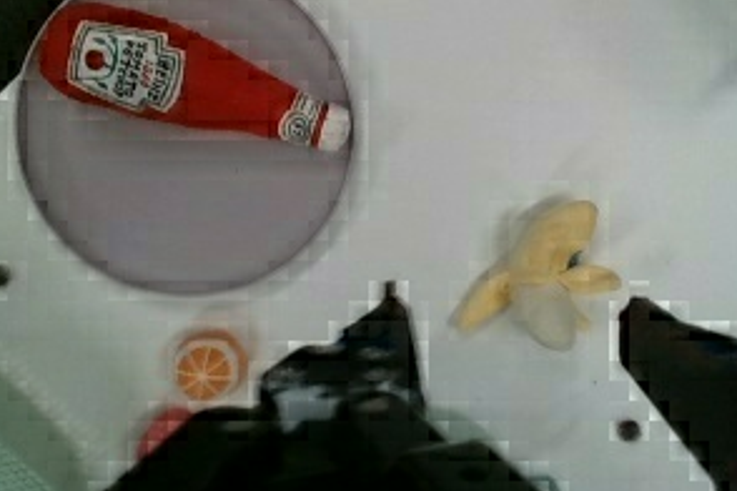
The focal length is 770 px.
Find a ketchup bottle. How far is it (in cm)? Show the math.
Pixel: (184, 88)
Endpoints: (185, 127), (207, 40)
Span in the image = √((207 − 185)² + (127 − 40)²) = 90 px
Physical span ≈ 6.4 cm
Distance = focal length × physical span ÷ span in the image = 770 × 6.4 ÷ 90 = 54.8 cm
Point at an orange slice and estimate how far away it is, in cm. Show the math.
Pixel: (209, 364)
Endpoints: (176, 365), (244, 365)
Span in the image = 244 − 176 = 68 px
Physical span ≈ 5.1 cm
Distance = focal length × physical span ÷ span in the image = 770 × 5.1 ÷ 68 = 57.7 cm
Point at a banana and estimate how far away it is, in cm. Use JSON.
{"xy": [542, 269], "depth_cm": 58.9}
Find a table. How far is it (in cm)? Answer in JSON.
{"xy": [527, 61], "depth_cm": 59.5}
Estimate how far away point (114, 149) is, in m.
0.59
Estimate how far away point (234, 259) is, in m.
0.59
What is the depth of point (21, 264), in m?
0.58
